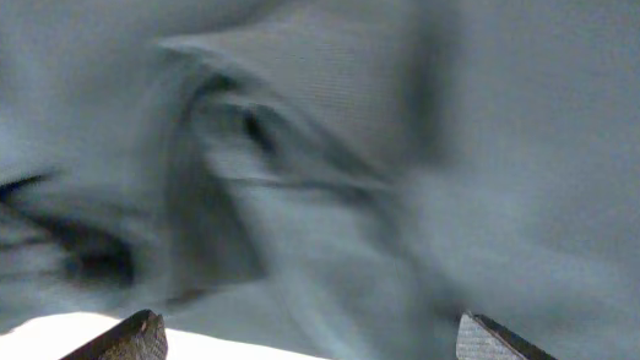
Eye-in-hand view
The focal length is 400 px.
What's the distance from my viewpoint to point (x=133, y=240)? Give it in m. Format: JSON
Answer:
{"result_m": 0.182}
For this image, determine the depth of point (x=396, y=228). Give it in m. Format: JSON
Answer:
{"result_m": 0.154}
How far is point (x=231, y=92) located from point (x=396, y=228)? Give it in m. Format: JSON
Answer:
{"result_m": 0.081}
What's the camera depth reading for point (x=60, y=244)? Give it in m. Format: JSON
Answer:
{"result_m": 0.186}
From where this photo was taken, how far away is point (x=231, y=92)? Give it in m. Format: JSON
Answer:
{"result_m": 0.148}
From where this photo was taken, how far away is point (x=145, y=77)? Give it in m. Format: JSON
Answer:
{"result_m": 0.155}
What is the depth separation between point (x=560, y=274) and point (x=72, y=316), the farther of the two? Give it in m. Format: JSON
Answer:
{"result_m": 0.083}
